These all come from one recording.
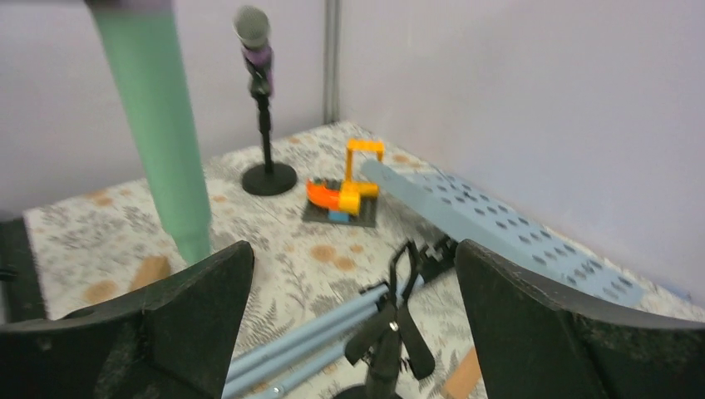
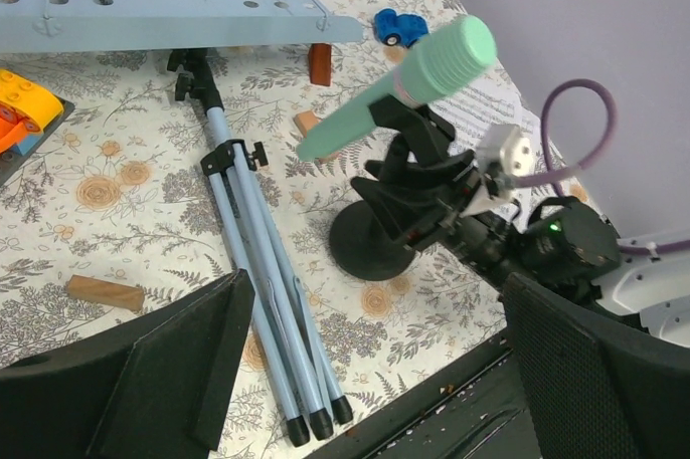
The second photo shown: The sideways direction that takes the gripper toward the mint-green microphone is right.
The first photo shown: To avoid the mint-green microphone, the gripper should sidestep right.
